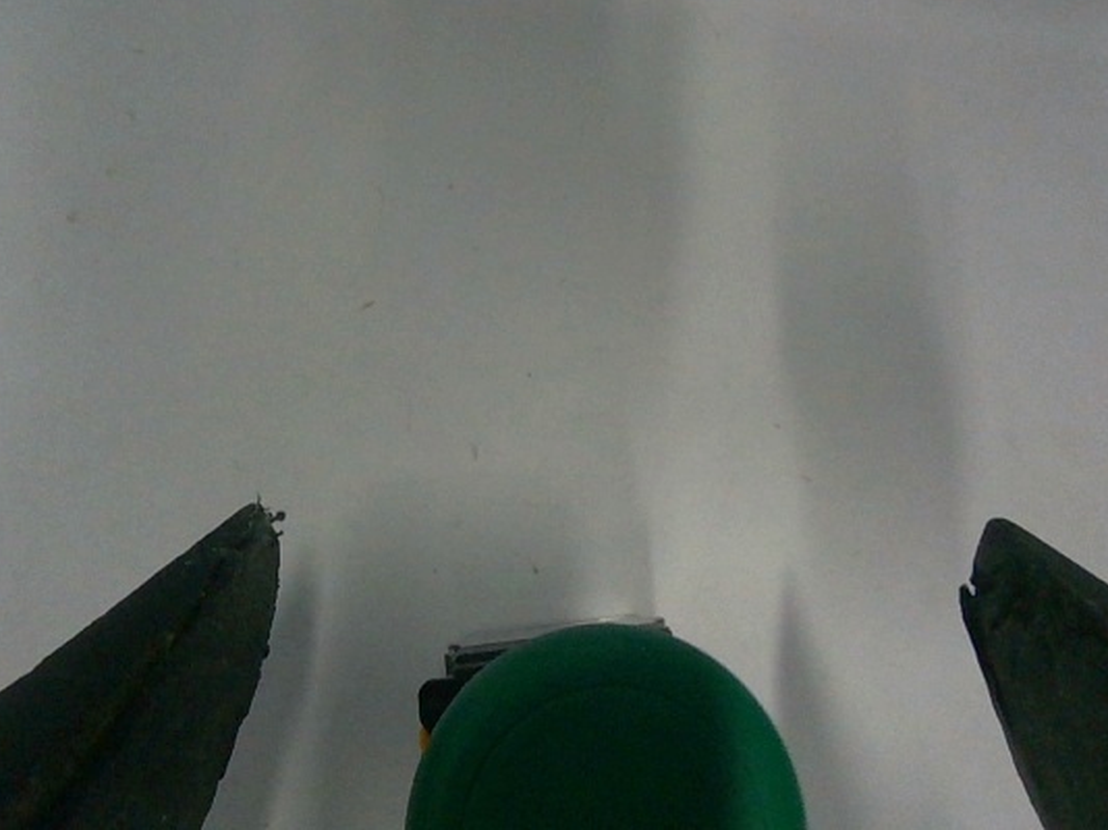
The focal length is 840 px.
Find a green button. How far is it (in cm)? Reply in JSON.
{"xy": [602, 727], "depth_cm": 7.5}
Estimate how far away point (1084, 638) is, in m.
0.078
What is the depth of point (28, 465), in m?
0.154
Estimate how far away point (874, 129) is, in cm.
19.0
